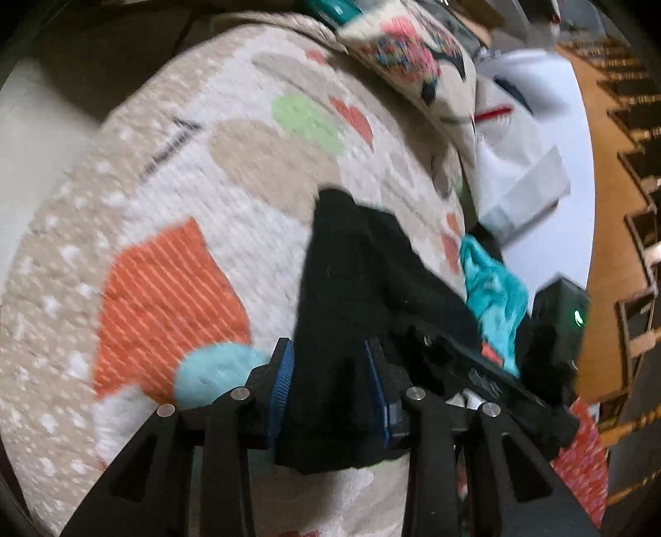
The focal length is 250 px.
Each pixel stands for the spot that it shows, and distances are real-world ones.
point-to-point distance the spot at column 520, row 207–the spot at column 248, row 350:
720 millimeters
camera-to-spot at column 280, row 478 distance:
115 millimeters
the spot at column 528, row 197 vs the spot at column 242, row 360 nearer:
the spot at column 242, row 360
depth order the spot at column 248, row 350 vs the spot at column 526, row 196 - farther:
the spot at column 526, row 196
point-to-point distance the spot at column 242, row 360–the spot at column 526, row 196:
732 millimeters
the spot at column 473, row 194 distance from the spot at column 528, row 197:
165 millimeters
the spot at column 473, row 194 depth (from camera):
586 millimeters
